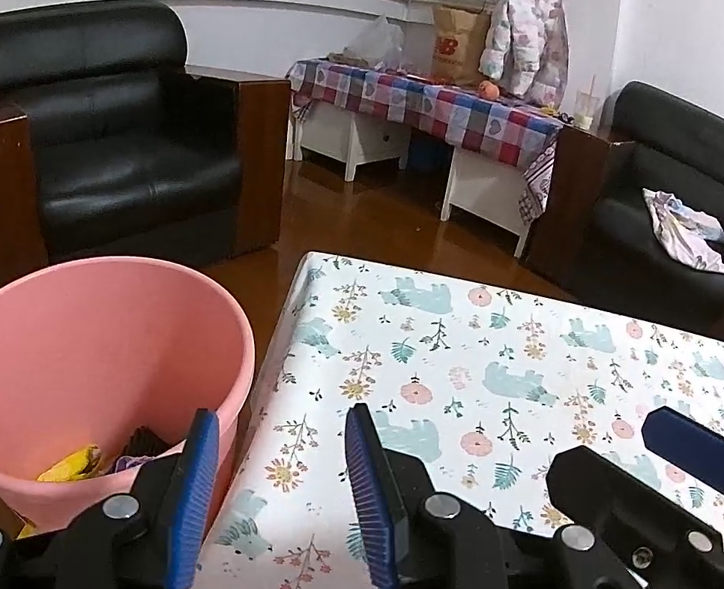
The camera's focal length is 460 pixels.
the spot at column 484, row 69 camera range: 170.0 centimetres
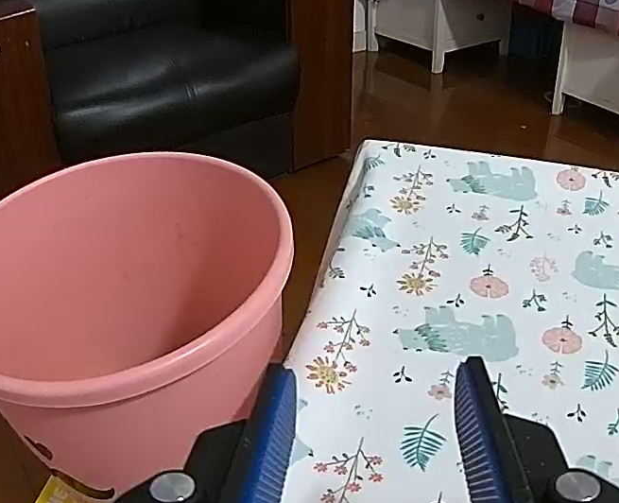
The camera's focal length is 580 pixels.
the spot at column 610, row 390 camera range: 27.0 centimetres
